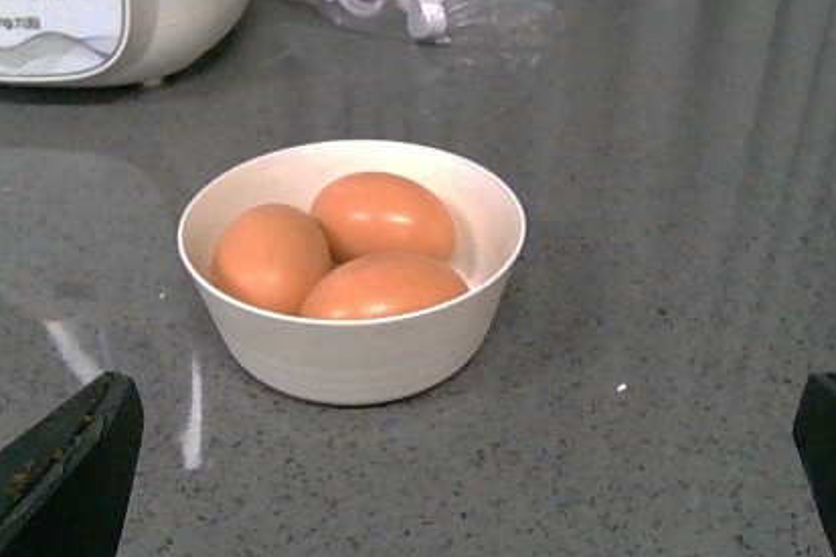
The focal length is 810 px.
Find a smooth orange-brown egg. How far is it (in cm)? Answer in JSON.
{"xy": [371, 213], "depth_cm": 29.3}
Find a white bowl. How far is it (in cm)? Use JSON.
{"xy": [367, 361], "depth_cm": 23.9}
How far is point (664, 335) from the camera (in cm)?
29.2
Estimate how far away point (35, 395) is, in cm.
26.8
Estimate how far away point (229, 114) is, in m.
0.465
